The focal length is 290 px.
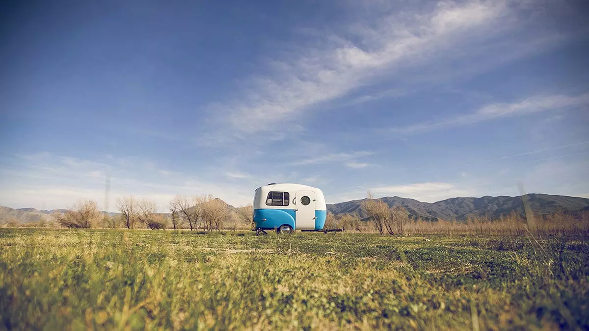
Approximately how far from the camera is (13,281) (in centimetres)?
380

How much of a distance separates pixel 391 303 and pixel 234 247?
8.74 m

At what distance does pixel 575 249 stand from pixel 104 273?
13.5 metres

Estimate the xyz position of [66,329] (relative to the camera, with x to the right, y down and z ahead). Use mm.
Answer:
(-2072, 1491, 2605)

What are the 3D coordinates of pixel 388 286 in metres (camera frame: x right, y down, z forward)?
(1.70, 2.19, 5.19)

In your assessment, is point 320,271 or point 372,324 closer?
point 372,324

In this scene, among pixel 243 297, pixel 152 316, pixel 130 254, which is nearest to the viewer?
pixel 152 316

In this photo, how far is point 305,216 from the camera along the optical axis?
21.8 metres

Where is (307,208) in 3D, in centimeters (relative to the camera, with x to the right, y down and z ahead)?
(95, 329, 2188)

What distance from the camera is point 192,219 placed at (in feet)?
148

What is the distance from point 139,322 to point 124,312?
0.18 metres

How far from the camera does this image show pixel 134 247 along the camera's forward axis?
27.1 feet

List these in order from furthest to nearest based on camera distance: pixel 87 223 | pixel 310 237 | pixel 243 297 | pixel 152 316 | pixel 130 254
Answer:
pixel 87 223 > pixel 310 237 > pixel 130 254 > pixel 243 297 > pixel 152 316

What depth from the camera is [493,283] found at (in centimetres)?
503

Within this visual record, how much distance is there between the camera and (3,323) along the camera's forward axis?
283 centimetres

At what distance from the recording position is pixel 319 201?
73.7ft

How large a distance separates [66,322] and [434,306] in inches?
171

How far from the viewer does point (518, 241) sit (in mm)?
14906

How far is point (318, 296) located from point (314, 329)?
1160 millimetres

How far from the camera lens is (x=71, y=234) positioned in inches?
645

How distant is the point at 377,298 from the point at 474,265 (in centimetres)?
449

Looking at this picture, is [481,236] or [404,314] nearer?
[404,314]
